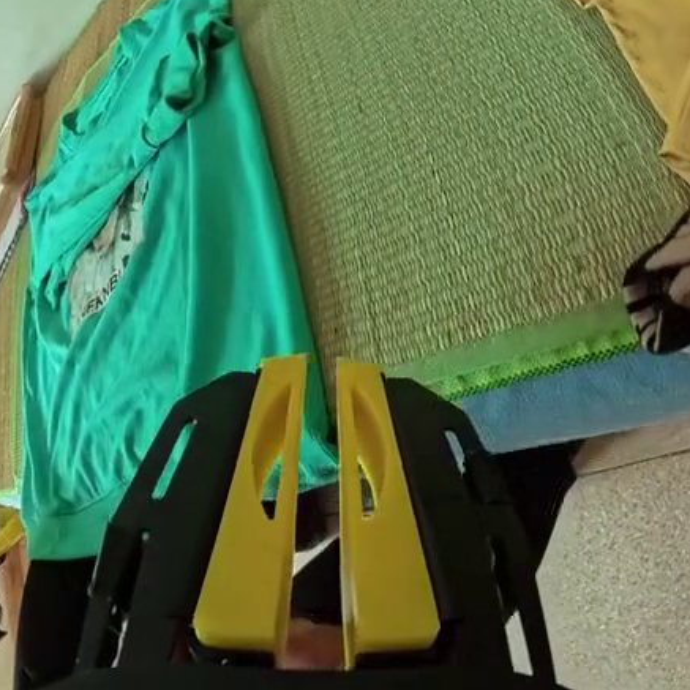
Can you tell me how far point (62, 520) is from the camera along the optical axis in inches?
17.23

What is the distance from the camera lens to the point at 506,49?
21.5 centimetres

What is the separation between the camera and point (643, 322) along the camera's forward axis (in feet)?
0.499

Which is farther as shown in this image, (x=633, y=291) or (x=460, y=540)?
(x=633, y=291)

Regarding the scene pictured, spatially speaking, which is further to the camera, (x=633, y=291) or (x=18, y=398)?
(x=18, y=398)

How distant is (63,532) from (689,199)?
2.046 feet

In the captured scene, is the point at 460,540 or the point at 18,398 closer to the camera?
the point at 460,540

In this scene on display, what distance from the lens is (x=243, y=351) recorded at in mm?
291

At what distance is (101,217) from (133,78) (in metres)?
0.205

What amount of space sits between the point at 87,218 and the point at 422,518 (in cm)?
57.3

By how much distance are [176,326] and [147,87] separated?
0.354 metres

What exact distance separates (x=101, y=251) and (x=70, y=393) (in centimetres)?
17.9

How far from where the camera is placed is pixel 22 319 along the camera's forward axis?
62.9 cm

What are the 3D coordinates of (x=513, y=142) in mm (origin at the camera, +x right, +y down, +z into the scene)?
(87, -103, 207)

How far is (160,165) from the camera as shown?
40.6 cm

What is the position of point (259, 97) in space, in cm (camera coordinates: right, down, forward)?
(-6.9, -21.2, 34.2)

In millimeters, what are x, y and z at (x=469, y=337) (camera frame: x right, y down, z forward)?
(59, -4, 206)

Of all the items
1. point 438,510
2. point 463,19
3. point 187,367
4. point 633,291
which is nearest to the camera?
point 438,510

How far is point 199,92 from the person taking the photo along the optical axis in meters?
0.372

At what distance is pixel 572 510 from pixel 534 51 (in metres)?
0.660

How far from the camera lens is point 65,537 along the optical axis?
426mm

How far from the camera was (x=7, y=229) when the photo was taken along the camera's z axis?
834 mm

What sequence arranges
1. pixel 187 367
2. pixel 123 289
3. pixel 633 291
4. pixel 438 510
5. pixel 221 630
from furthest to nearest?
1. pixel 123 289
2. pixel 187 367
3. pixel 633 291
4. pixel 438 510
5. pixel 221 630
